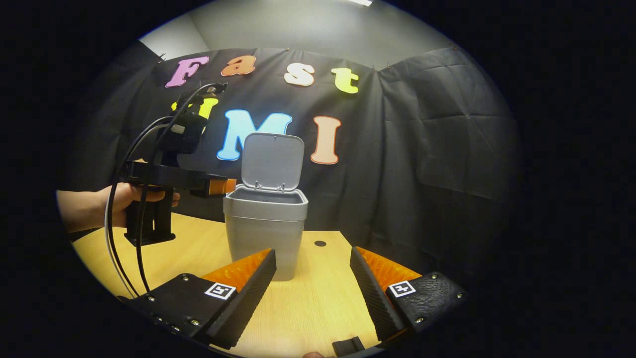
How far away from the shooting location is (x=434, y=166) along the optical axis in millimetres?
633

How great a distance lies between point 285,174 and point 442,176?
72.1 cm

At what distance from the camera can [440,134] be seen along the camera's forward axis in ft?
1.930

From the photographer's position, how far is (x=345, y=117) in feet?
2.839

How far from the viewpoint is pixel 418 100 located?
679 mm

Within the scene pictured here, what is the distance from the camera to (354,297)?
334 mm

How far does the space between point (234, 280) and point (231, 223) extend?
0.907ft

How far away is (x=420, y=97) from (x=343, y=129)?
0.560 m

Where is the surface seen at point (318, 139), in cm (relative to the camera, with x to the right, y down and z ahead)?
(1.8, -26.3, 83.0)

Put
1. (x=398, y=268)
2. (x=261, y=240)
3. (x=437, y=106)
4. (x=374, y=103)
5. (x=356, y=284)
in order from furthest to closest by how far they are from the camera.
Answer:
(x=374, y=103), (x=437, y=106), (x=356, y=284), (x=261, y=240), (x=398, y=268)

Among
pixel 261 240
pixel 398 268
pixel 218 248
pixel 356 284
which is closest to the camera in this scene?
pixel 398 268

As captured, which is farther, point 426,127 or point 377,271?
point 426,127

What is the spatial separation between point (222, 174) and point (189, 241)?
412 mm

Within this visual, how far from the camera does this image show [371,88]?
884 mm

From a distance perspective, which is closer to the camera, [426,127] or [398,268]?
[398,268]

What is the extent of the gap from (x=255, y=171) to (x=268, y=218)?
22.0cm

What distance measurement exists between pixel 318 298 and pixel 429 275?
40.1 centimetres

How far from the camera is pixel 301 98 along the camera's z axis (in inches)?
30.97

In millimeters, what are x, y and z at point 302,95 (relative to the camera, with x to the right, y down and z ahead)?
(-72, -565, 786)

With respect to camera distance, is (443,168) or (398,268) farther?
(443,168)

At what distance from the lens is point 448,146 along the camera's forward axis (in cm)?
55.5

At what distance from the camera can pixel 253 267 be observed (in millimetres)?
104

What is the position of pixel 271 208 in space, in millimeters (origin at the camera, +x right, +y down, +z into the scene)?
(-94, 63, 331)
